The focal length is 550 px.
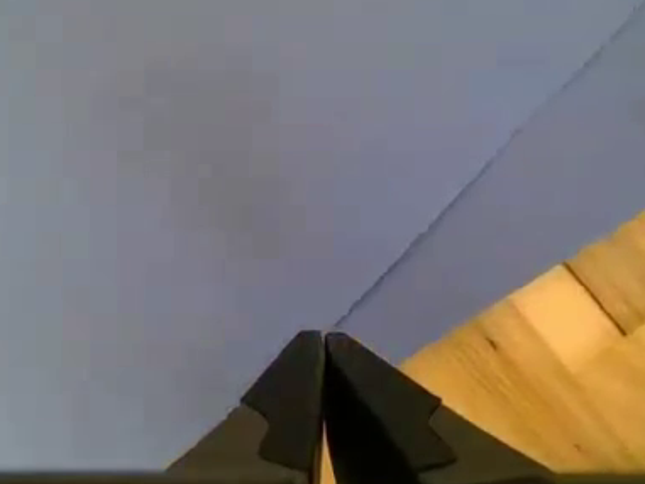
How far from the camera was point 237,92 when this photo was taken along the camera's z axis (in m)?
0.126

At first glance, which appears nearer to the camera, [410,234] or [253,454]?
[253,454]

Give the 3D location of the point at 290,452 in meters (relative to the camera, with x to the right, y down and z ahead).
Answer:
(-0.004, 0.023, 0.059)

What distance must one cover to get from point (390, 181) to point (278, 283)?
0.035 meters

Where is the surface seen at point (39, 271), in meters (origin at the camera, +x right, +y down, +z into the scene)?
(-0.069, 0.007, 0.129)

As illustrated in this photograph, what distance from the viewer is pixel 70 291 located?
0.129m

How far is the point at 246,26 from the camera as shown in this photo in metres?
0.125

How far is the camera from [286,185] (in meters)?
0.128

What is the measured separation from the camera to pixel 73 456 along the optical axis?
13.1 centimetres

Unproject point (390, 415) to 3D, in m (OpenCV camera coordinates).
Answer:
(0.008, 0.022, 0.069)

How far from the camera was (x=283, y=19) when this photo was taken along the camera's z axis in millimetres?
125

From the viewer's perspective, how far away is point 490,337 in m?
0.131

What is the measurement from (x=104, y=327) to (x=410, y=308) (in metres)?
0.074

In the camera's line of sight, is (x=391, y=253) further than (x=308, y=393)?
Yes

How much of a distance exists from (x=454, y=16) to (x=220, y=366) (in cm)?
9.5

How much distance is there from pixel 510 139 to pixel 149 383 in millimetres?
101

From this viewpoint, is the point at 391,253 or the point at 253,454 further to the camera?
the point at 391,253

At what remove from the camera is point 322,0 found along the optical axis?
0.410 ft

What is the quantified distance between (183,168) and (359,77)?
1.77 inches

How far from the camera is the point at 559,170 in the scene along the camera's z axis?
0.419ft

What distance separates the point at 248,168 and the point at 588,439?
0.102 m
